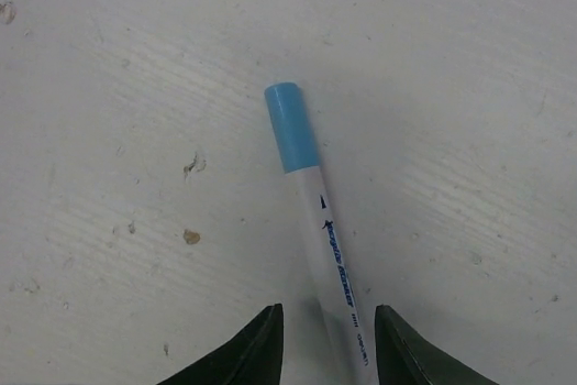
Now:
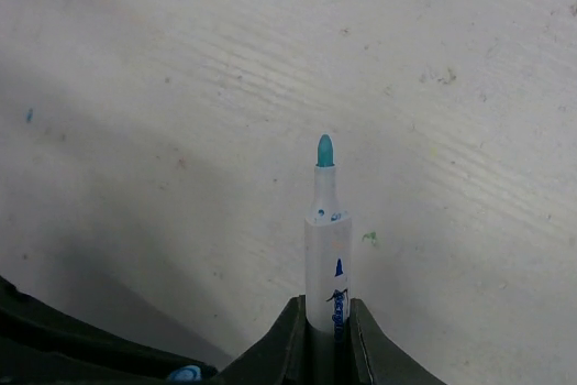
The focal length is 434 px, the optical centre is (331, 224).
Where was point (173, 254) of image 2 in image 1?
out of view
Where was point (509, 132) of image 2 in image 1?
[93, 336]
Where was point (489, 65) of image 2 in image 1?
[67, 277]
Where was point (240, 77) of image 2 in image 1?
out of view
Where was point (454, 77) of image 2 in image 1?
[38, 287]
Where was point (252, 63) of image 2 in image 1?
out of view
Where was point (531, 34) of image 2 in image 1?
[98, 250]
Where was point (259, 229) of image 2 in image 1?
out of view
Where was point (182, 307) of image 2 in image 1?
out of view
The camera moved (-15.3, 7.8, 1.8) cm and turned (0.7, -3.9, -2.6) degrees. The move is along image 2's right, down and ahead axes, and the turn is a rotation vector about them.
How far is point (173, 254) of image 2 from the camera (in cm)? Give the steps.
Same point in image 1: out of view, so can't triangulate
Depth ~ 18.6 cm
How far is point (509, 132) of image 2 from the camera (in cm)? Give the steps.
Same point in image 1: (93, 336)
Lens distortion: small
Corrected for the turn = (93, 336) rotated by (-0.7, 3.9, 2.6) degrees = (125, 328)
Shift in x = 125 - 509 = -384 px
Pixels from centre = 125 - 331 = -206 px
Depth = (focal length * move right - pixels from centre * move ahead) / shift = (434 * (-15.3) - (-206) * 1.8) / (-384) = (-6640.2 - (-370.8)) / (-384) = -6269.4 / (-384) = 16.3 cm
